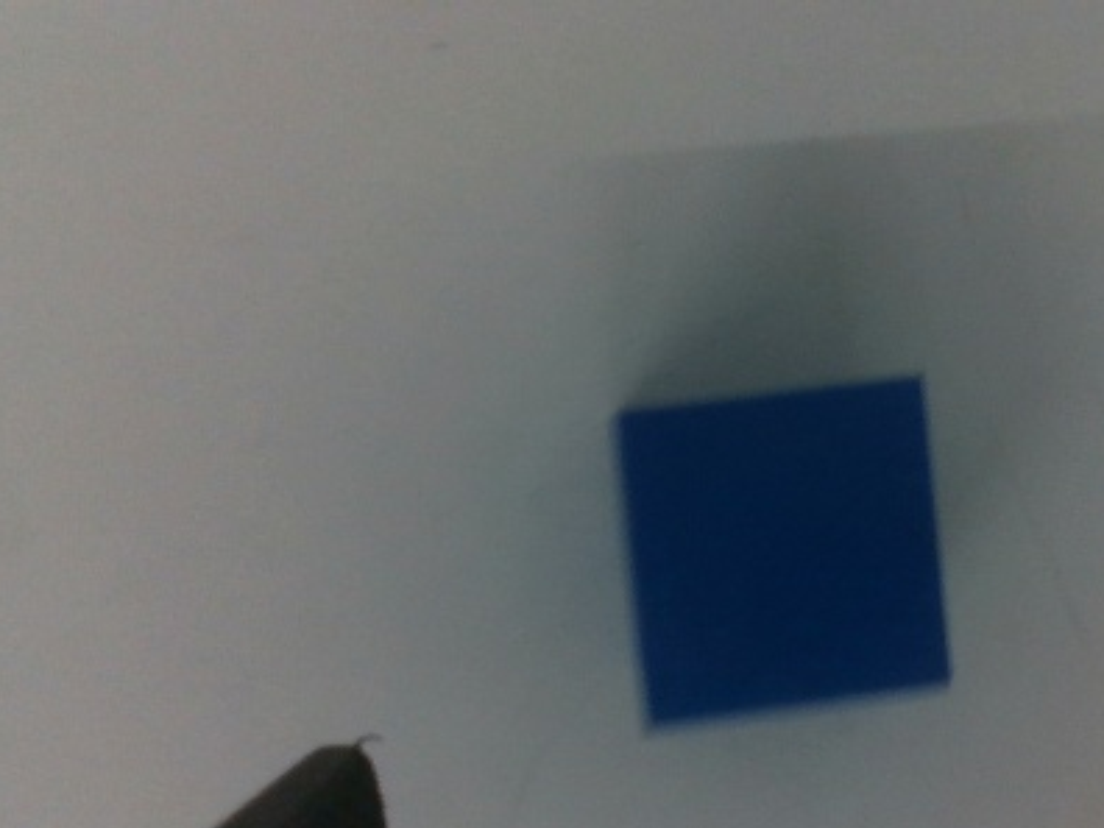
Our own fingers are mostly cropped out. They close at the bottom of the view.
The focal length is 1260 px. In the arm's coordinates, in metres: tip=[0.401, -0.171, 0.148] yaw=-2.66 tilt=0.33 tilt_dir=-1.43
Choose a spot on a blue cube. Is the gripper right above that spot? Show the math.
Blue cube: pixel (779, 547)
Spot straight below the gripper: (707, 654)
Error right in the image ≈ 0.012 m
Error up in the image ≈ 0.016 m
Image right, in the arm's axes = (cos(yaw), sin(yaw)) = (cos(-2.66), sin(-2.66)) = (-0.886, -0.463)
Image up, in the arm's axes = (-sin(yaw), cos(yaw)) = (0.463, -0.886)
Move = error right × image right + error up × image up = 0.012 × (-0.886, -0.463) + 0.016 × (0.463, -0.886) = (-0.003, -0.020) m
Target = tip + move = (0.401, -0.171) + (-0.003, -0.020) = (0.398, -0.191) m
Length of the move = √((-0.003)² + (-0.020)²) = 0.02022 m
Lined up (within 0.02 m)? 0.02022 ≥ 0.02, so no
